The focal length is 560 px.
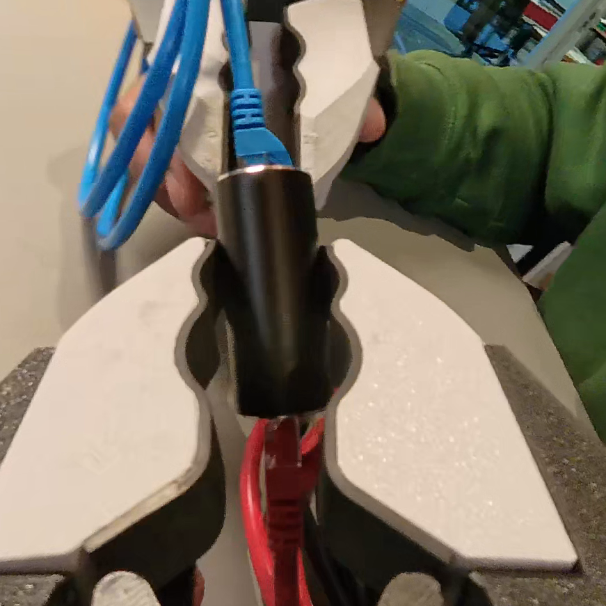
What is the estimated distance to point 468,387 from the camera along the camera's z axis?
0.286 ft

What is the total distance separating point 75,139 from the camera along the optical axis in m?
0.26

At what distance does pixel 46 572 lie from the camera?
6.1 centimetres

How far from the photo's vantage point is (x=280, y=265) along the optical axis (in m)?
0.11

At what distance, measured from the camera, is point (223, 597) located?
0.539 ft

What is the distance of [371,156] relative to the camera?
355 millimetres

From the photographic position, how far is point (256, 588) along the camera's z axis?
0.558 ft

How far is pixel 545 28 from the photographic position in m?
3.87
